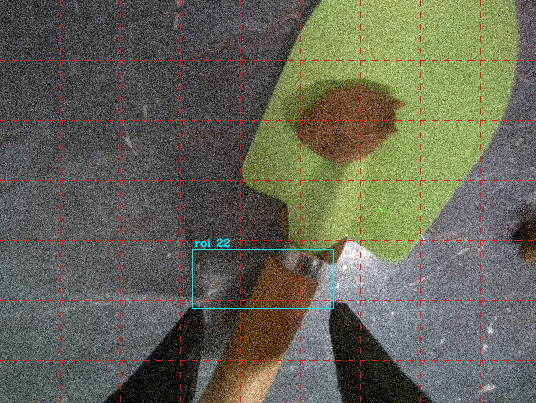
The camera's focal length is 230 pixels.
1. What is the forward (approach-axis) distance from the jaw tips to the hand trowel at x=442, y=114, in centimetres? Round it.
2
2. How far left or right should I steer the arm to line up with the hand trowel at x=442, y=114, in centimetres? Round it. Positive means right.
6
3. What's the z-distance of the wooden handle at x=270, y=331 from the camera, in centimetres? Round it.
8
